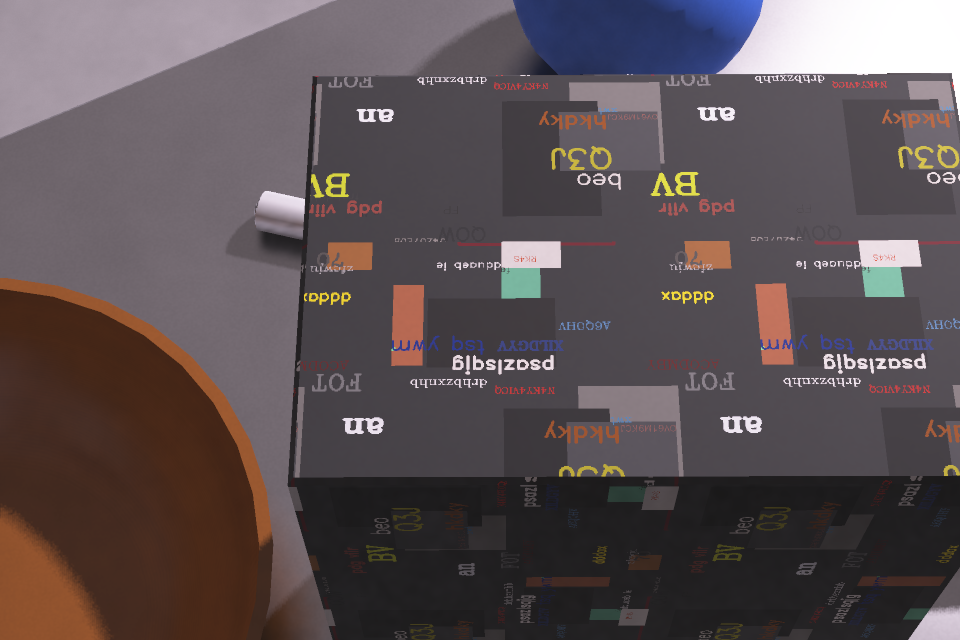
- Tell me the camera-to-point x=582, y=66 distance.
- roughly 41.8 cm
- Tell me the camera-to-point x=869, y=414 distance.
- roughly 21.9 cm
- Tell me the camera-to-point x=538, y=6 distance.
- roughly 41.5 cm
